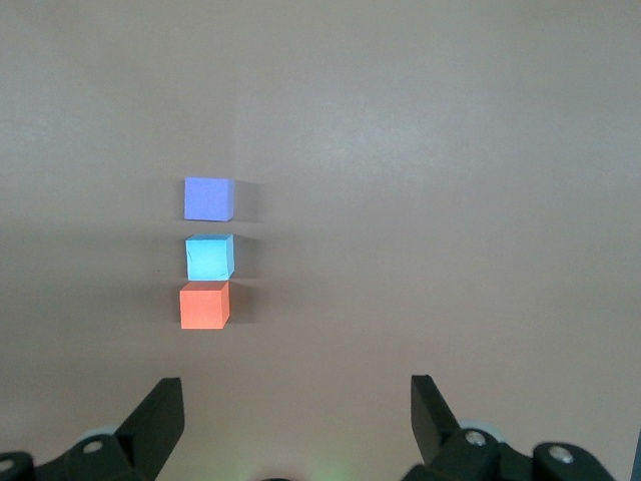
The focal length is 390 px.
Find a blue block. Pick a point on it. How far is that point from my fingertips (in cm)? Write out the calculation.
Where the fingertips would meet: pixel (297, 383), depth ≈ 16.4 cm
Blue block: pixel (210, 251), depth ≈ 56.2 cm
Ahead = object depth - fingertip depth = 56.2 - 16.4 = 39.8 cm
Right of the fingertips ≈ -15.2 cm
Down from the fingertips ≈ -4.7 cm
Total distance = √(ahead² + right² + down²) = √(39.8² + (-15.2)² + (-4.7)²) = 42.9 cm
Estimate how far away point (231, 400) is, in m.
0.67
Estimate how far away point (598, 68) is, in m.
0.60
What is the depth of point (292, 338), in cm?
65.7
